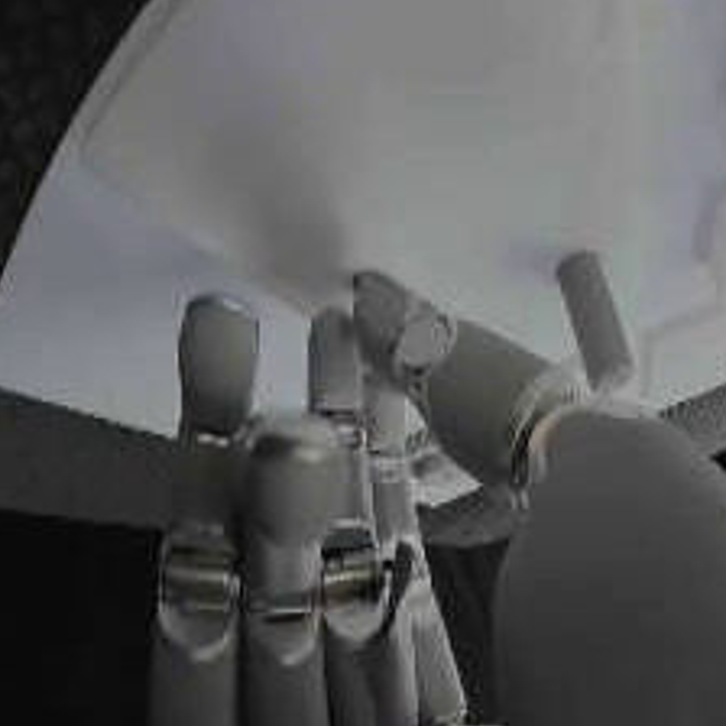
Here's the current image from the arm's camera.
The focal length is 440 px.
> Tell me which of the spot at column 721, row 377 and the peg at column 588, row 306 sits nearer to the lens. Tell me briefly.
The peg at column 588, row 306 is closer to the camera.
> the spot at column 293, row 325 further than 8 cm from cam
yes
> How far is the spot at column 348, row 140 from me, looking through this camera? Tell me briefly.
About 10 cm.
> how far away is the spot at column 487, row 34 from the camera in this shot
Tell me briefly.
It's about 8 cm away.
> Quick one: depth of the spot at column 620, row 196? Tell me briefly.
Roughly 12 cm from the viewpoint.
